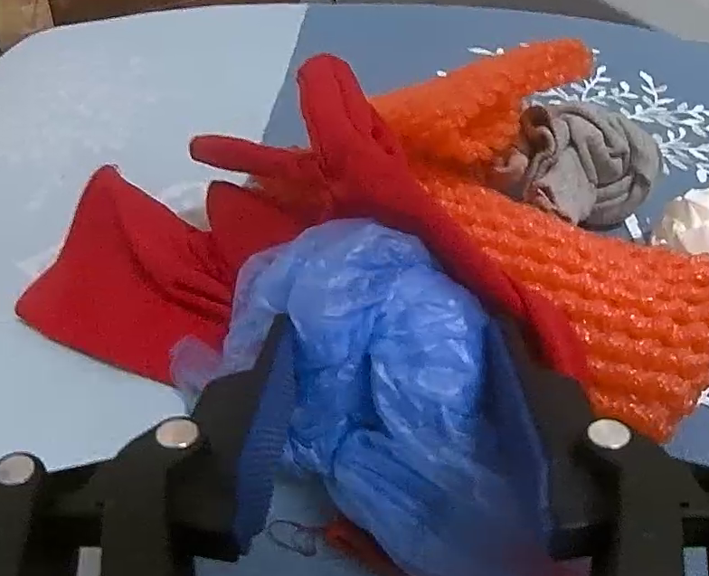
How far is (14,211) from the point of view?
0.24 metres

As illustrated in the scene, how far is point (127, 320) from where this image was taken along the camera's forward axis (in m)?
0.19

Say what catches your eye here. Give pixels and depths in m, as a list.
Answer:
- red cloth (135,271): 0.194 m
- balled-up grey cloth (598,165): 0.192 m
- crumpled blue plastic bag (382,363): 0.114 m

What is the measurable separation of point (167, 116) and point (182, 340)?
165 mm

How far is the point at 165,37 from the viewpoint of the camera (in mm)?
362

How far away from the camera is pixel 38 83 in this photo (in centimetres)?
33.4

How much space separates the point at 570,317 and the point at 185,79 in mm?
283

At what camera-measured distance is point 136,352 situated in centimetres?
18.1

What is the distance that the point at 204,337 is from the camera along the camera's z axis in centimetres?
18.2

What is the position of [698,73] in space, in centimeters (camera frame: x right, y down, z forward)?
(24.8, -14.7, 32.3)

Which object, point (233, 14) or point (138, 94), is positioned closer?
point (138, 94)

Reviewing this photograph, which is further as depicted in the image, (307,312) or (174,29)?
(174,29)

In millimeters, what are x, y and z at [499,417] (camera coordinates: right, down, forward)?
(28, 26, 104)

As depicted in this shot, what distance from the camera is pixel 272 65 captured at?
0.33 m

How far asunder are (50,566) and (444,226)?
10.3 centimetres

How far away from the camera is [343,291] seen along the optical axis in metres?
0.12

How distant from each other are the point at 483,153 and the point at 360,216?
4.9 centimetres
